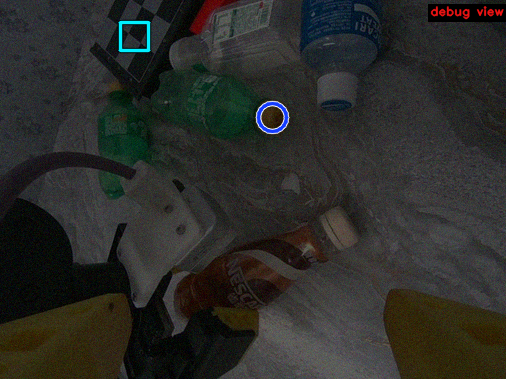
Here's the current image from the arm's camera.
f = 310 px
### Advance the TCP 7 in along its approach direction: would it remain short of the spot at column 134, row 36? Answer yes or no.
yes

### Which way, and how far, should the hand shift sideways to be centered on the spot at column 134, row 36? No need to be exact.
6 in to the left

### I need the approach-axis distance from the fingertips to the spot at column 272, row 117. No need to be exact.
roughly 8 in

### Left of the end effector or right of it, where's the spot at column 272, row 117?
right

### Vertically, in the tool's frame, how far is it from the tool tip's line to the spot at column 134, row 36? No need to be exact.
3 in up

